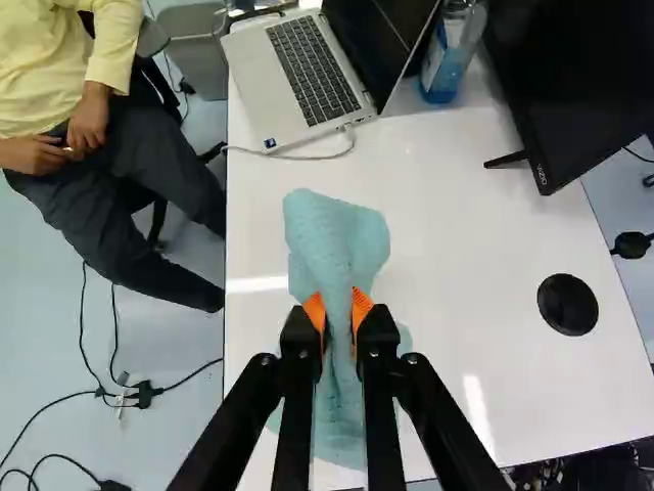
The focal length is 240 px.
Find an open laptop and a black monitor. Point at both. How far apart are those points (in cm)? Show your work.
Open laptop: at (312, 73), depth ≈ 46.8 cm
Black monitor: at (567, 88), depth ≈ 29.8 cm
Gap in the image plane ≈ 36.7 cm
Depth gap = 46.8 − 29.8 = 17.0 cm
Straight-line distance = √(gap in the image plane² + depth gap²) = √(36.7² + 17.0²) = 40.4 cm
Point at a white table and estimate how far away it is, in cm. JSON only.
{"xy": [475, 236], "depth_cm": 38.3}
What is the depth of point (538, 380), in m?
0.324
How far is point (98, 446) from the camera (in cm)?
99.5
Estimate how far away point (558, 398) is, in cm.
31.7
